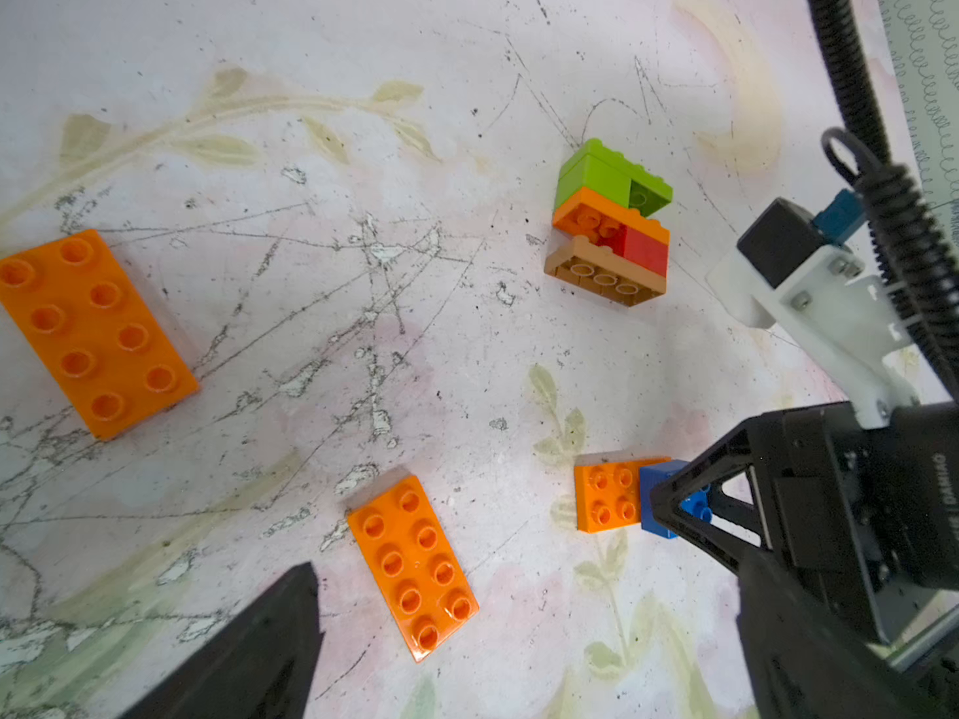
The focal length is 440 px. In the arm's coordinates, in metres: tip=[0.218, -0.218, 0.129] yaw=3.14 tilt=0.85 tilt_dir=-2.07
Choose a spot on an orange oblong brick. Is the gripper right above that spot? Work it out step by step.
Orange oblong brick: at (63, 286)
Going straight down, the gripper lands at: (411, 527)
Gap right in the picture ≈ -0.124 m
Gap up in the picture ≈ 0.081 m
Picture right, in the arm's axes = (cos(yaw), sin(yaw)) = (cos(3.14), sin(3.14)) = (-1.000, 0.002)
Picture up, in the arm's axes = (-sin(yaw), cos(yaw)) = (-0.002, -1.000)
Move = gap right × picture right + gap up × picture up = -0.124 × (-1.000, 0.002) + 0.081 × (-0.002, -1.000) = (0.124, -0.081) m
New position = tip + move = (0.218, -0.218) + (0.124, -0.081) = (0.342, -0.299) m
Length of the move = √(0.124² + (-0.081)²) = 0.148 m
Lined up (within 0.02 m)? 0.148 ≥ 0.02, so no
